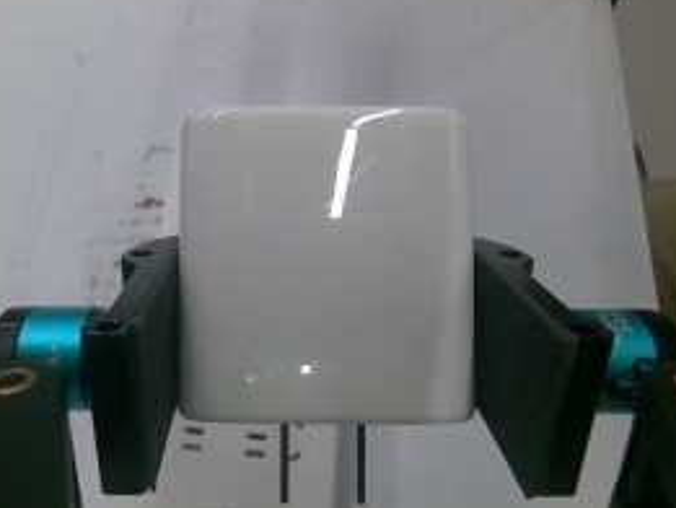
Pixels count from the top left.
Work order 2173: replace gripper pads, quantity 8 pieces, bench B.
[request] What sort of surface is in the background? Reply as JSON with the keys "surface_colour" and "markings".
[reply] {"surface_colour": "white or light grey", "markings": "dark lines and small dashes"}
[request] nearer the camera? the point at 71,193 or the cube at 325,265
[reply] the cube at 325,265
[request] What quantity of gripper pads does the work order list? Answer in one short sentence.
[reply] The work order lists 8 pieces.
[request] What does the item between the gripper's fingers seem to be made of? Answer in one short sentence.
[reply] It seems to be made of smooth, glossy plastic.
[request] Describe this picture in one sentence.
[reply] A glossy white block with rounded corners is held between two black gripper fingers above a pale surface with dark marks on it.
